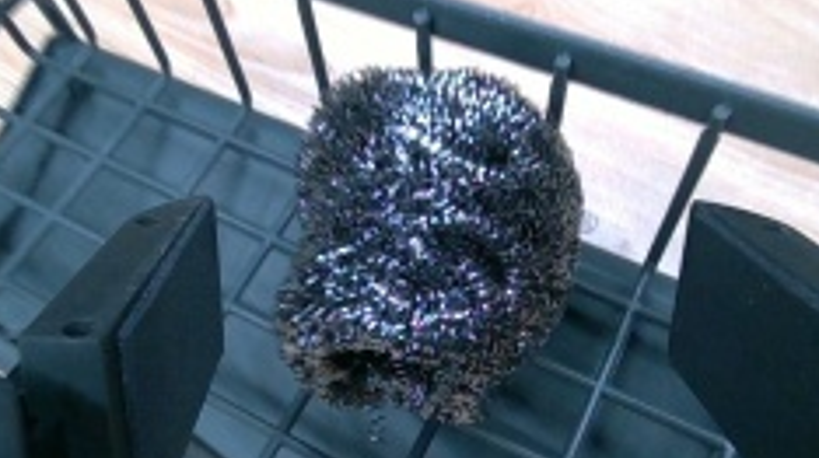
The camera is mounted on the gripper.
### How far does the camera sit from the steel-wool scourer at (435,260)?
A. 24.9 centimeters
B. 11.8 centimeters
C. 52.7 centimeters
B.

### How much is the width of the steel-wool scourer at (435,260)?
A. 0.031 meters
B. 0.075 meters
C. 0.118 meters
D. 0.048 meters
D.

